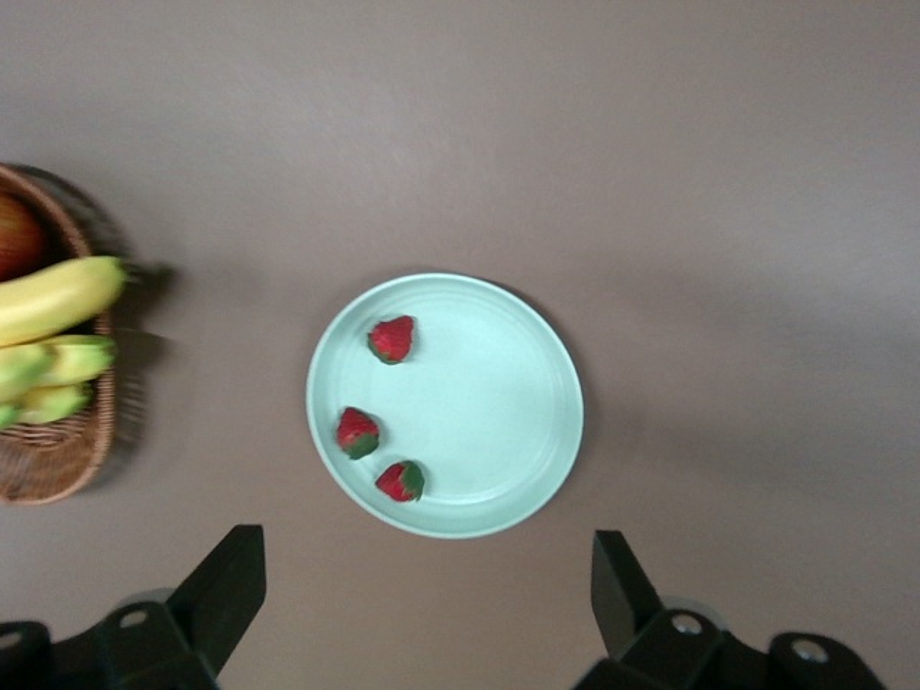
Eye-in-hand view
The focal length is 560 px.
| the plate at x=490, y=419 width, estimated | 19.9 cm |
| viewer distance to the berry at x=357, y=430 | 41.2 cm |
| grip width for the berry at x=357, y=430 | 3.4 cm |
